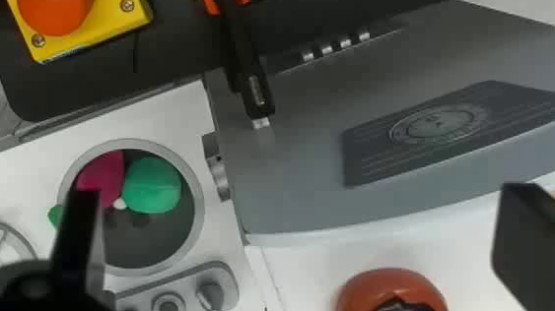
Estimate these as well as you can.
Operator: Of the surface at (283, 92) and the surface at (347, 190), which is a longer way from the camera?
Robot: surface at (283, 92)
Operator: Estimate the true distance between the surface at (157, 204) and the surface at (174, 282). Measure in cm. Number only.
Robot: 9.4
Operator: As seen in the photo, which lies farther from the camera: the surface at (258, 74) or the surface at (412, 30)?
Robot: surface at (412, 30)
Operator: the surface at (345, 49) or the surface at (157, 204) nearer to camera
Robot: surface at (345, 49)
